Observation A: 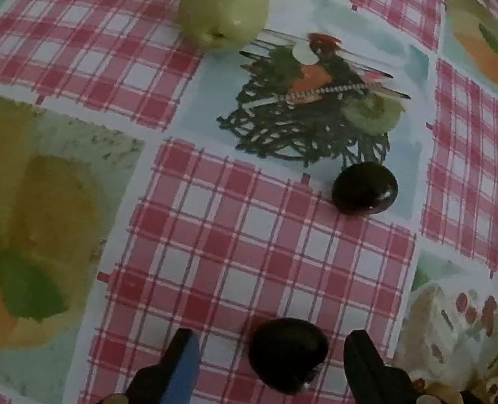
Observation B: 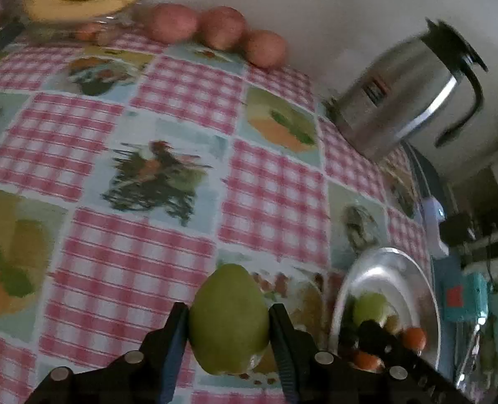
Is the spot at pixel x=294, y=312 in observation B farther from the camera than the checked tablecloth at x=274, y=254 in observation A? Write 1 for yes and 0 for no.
1
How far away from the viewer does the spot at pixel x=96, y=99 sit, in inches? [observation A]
5.4 inches
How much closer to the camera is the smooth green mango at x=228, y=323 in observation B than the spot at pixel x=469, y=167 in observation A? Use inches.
3.1 inches
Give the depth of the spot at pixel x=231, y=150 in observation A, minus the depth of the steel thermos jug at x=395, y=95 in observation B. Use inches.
-6.2 inches
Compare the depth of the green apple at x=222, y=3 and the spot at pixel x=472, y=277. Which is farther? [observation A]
The spot at pixel x=472, y=277
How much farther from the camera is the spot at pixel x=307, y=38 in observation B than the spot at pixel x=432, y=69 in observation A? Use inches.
8.1 inches
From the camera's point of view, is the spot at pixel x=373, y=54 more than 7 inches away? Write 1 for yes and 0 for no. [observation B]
1
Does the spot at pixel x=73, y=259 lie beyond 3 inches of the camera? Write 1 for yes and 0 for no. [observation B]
1
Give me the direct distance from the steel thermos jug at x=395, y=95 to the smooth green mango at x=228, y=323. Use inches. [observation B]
14.4 inches
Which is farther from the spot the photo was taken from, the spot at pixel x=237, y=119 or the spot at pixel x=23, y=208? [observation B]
The spot at pixel x=237, y=119
